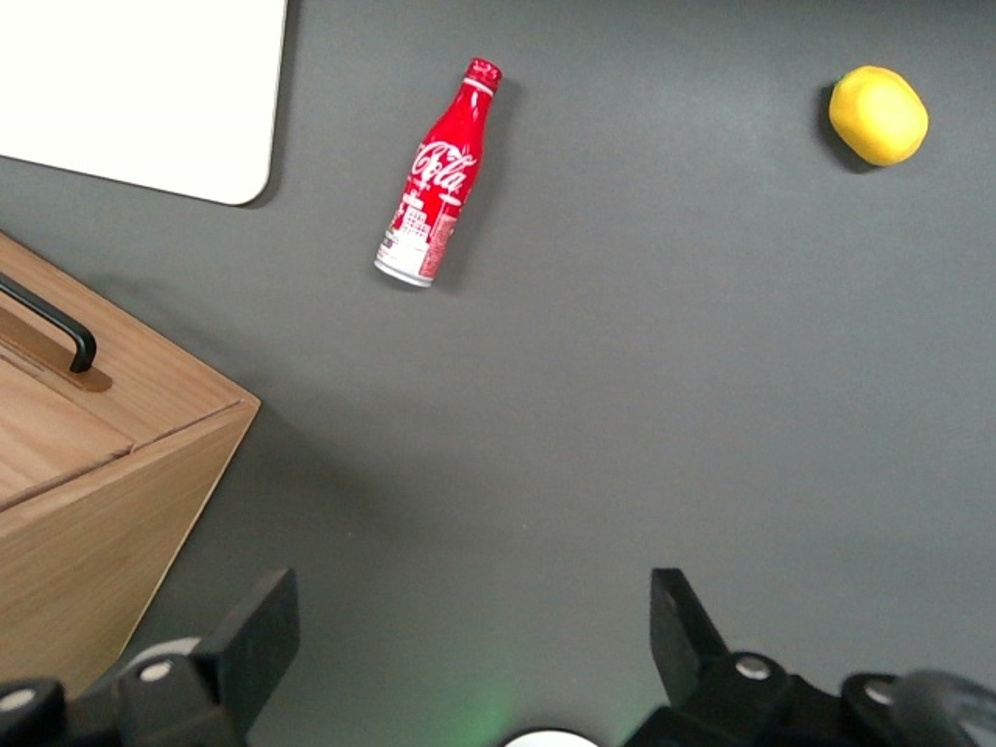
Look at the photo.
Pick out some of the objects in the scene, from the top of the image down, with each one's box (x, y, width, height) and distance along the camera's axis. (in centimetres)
- white board: [0, 0, 286, 204]; 52.9 cm
- red coca-cola bottle: [375, 58, 128, 230]; 47.8 cm
- yellow lemon: [829, 65, 100, 102]; 44.3 cm
- wooden drawer box: [0, 235, 260, 458]; 39.1 cm

